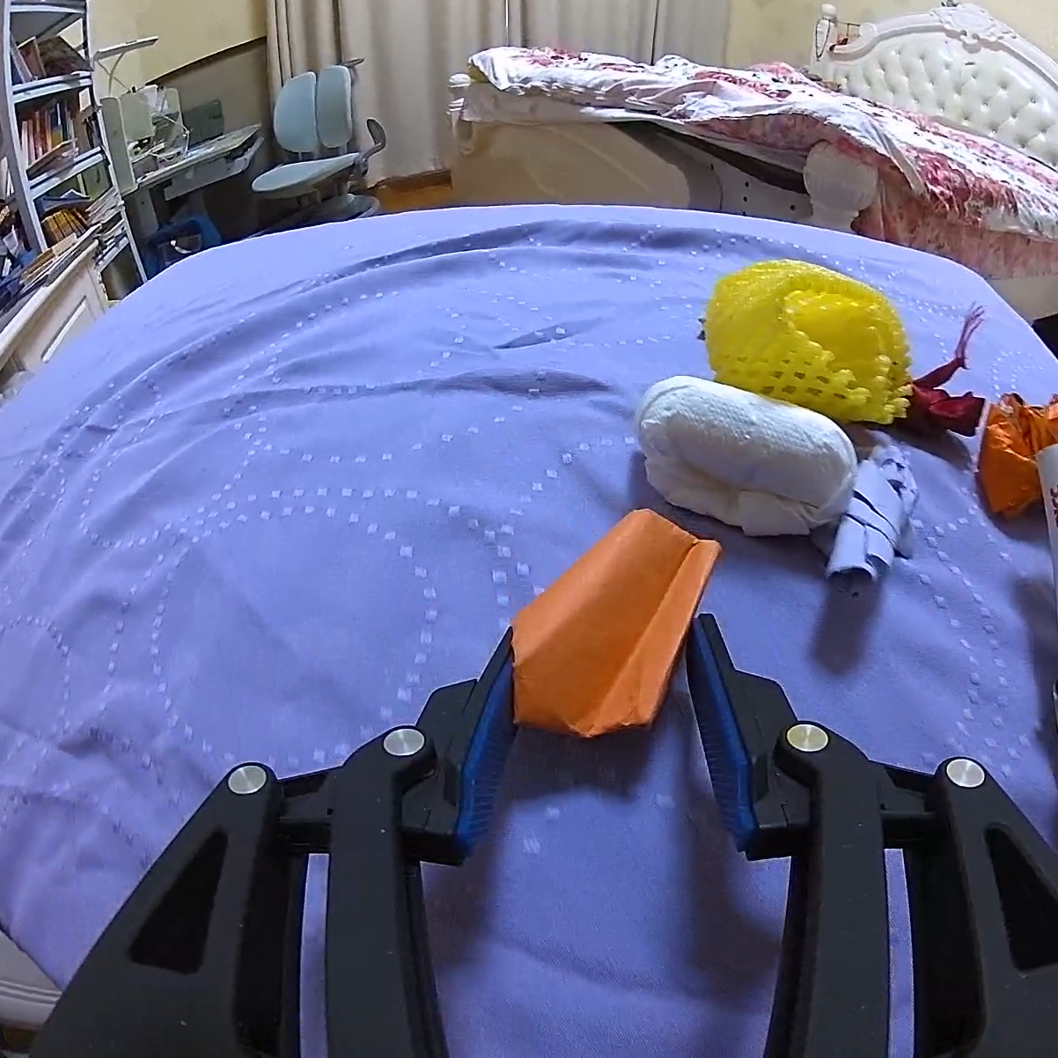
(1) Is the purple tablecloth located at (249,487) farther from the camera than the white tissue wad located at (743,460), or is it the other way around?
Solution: The purple tablecloth is farther.
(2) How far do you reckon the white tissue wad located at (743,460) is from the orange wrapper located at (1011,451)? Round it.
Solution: Looks like 11 cm.
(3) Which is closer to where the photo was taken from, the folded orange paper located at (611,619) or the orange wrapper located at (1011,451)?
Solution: That would be the folded orange paper.
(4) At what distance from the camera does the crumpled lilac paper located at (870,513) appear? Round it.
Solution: About 14 cm.
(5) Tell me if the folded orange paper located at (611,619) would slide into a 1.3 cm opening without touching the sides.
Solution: Nope.
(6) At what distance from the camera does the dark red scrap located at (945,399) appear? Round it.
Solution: Roughly 19 cm.
